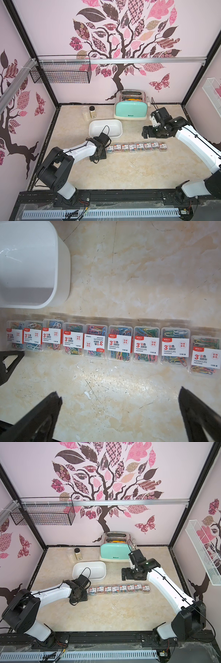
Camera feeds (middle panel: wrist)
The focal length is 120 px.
gripper translation to the white rounded plastic storage box at x=9, y=269: 29.5 cm left, 7.2 cm up and 29.4 cm forward.
